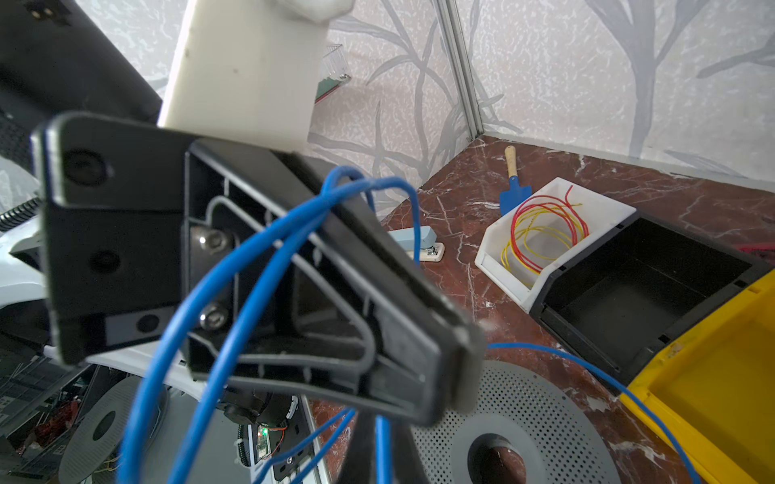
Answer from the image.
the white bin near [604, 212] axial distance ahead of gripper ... 11.9 inches
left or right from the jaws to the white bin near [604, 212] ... right
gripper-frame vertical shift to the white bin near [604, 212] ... down 2.0 inches
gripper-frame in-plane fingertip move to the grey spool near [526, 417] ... right 6.2 inches and down 7.6 inches
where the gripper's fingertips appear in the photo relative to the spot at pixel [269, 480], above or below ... above
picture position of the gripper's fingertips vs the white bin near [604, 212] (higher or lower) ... lower
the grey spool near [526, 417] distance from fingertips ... 10.8 inches
